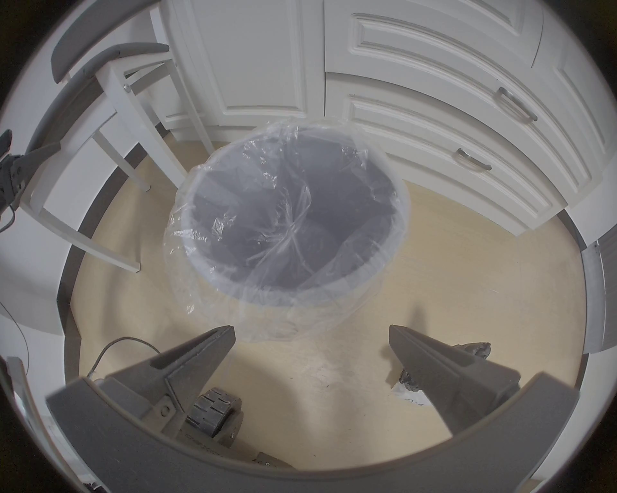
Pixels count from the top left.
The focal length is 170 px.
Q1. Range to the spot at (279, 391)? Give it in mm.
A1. ~268 mm

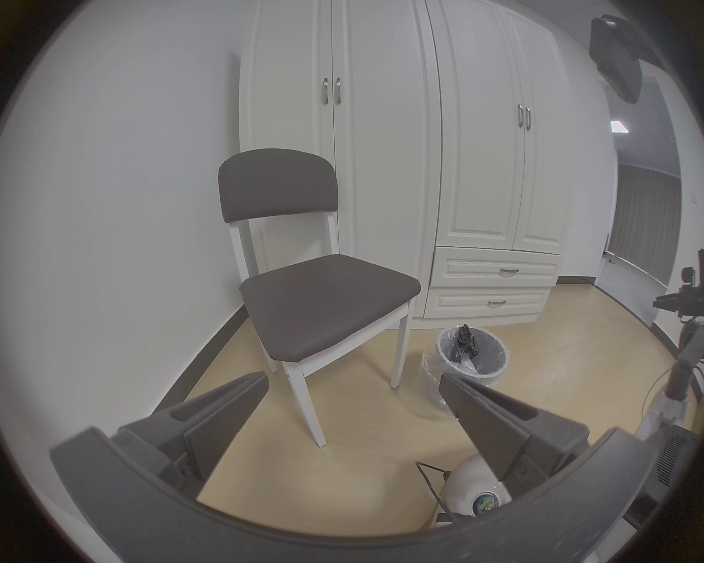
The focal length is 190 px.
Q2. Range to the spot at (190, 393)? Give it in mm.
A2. ~562 mm

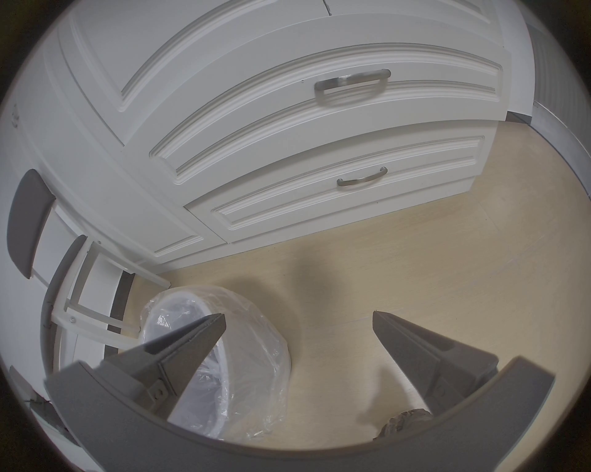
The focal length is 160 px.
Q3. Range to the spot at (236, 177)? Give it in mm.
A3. ~275 mm

